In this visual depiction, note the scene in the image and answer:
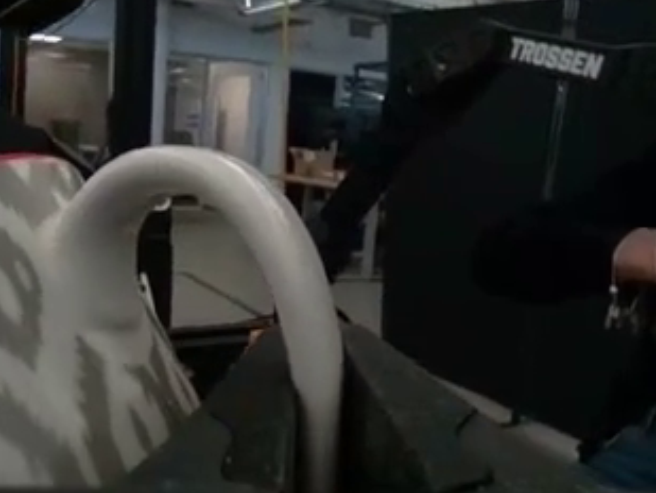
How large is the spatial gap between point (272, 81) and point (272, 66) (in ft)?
0.386

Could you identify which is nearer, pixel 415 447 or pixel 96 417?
pixel 415 447

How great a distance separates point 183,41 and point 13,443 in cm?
529.0

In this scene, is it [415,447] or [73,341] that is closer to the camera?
[415,447]

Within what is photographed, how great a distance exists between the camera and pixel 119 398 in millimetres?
103

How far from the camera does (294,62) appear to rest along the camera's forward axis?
5.086 meters

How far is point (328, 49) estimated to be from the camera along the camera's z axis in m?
5.113

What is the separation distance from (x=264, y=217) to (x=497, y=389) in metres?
3.083

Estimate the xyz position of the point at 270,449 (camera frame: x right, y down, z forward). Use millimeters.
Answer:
(-6, 20, 66)

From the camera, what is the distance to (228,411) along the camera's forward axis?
2.92 inches

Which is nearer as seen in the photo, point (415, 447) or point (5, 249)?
point (415, 447)

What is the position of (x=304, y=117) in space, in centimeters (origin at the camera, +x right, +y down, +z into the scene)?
(-18.2, -93.8, 502.1)

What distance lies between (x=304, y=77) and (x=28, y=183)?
200.39 inches

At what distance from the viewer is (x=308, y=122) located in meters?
5.031

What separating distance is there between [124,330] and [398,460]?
5.2cm

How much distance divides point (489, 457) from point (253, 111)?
5.116 m

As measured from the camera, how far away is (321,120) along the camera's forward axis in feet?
16.548

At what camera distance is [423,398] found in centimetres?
8.0

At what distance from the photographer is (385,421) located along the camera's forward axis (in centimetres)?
7.7

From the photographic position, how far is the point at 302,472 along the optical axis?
84mm

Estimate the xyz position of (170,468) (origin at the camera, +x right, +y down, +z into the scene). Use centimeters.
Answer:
(-1.4, 2.0, 6.2)
